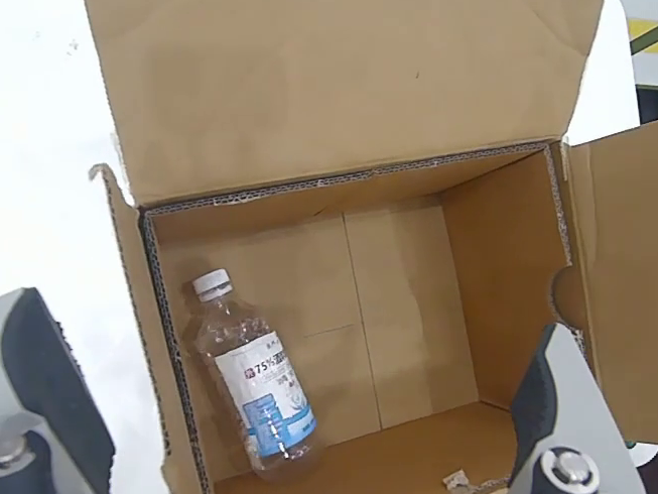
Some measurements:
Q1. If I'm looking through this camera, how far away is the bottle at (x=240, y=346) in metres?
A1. 0.387m

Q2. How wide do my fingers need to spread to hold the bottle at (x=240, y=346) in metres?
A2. 0.057m

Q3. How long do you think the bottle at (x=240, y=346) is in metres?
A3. 0.183m

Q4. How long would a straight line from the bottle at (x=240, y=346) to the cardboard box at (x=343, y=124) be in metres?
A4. 0.188m

